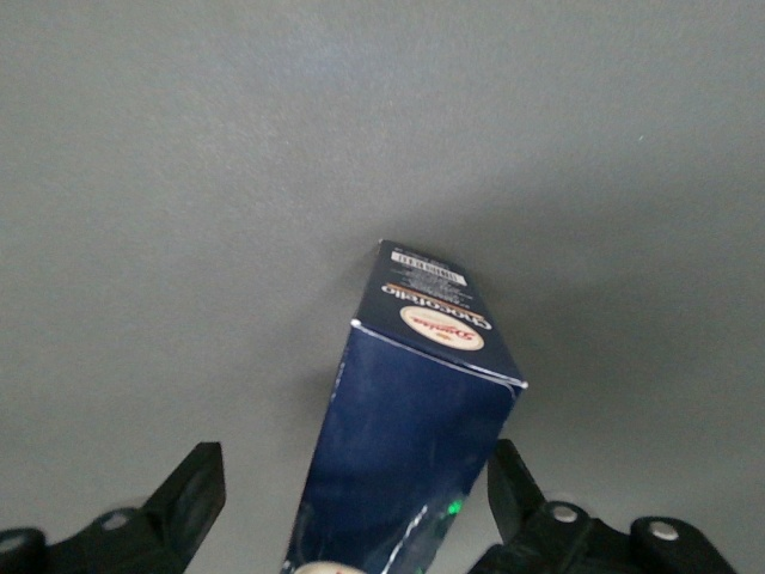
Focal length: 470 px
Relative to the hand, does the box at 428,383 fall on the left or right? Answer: Right
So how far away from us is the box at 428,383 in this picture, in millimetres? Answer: 113 millimeters
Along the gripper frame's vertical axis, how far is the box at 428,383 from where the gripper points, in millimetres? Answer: 38 millimeters up
